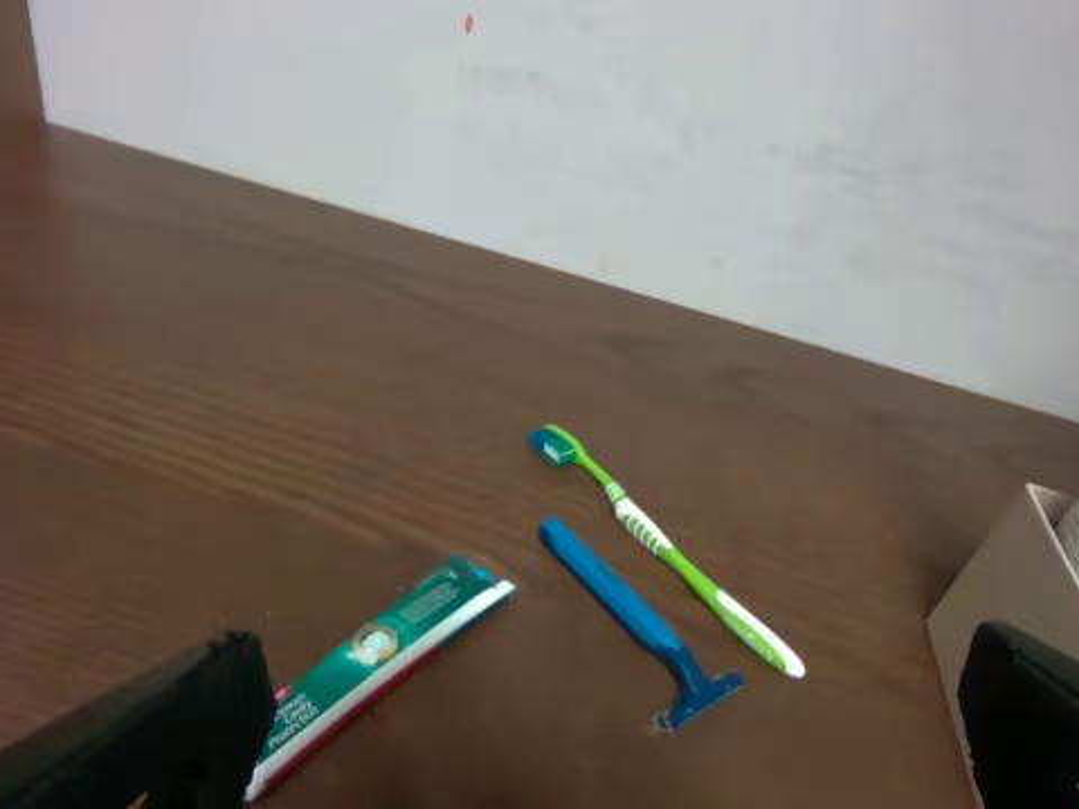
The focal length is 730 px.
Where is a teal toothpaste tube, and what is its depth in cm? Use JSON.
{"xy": [461, 592], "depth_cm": 29.6}
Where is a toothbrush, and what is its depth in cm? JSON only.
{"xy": [556, 446], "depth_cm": 39.8}
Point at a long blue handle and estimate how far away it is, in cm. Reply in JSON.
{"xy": [576, 553], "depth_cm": 33.0}
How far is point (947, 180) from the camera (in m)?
0.535
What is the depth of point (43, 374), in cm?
36.1
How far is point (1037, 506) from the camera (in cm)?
31.2
